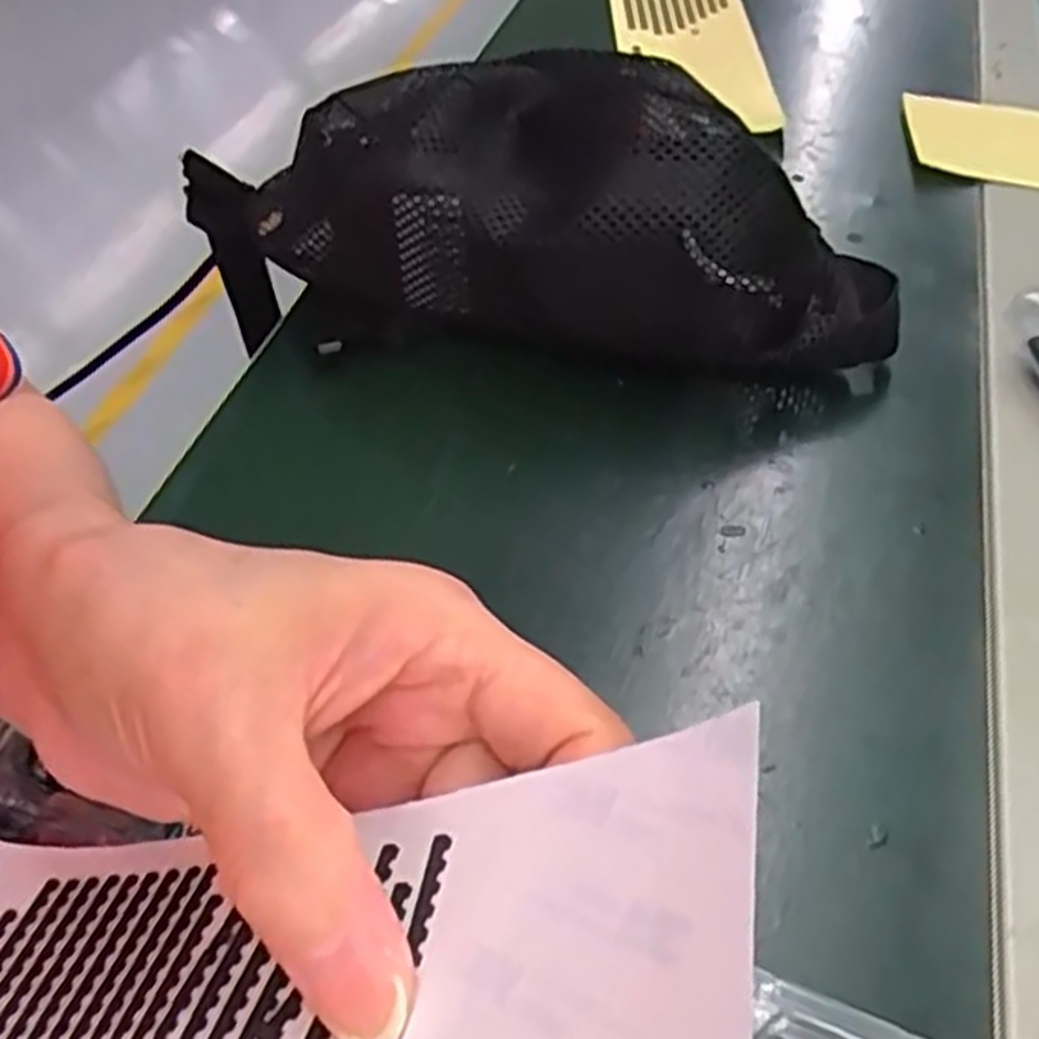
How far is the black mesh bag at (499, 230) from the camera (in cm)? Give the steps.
Edges: (210, 244), (896, 275)
Real size ≈ 29.2 cm
Size in the image = √((896 - 210)² + (275 - 244)²) = 687 px
Focal length ≈ 1000 px
Depth = focal length · real size / size in the image = 1000 · 29.2 / 687 = 42.5 cm
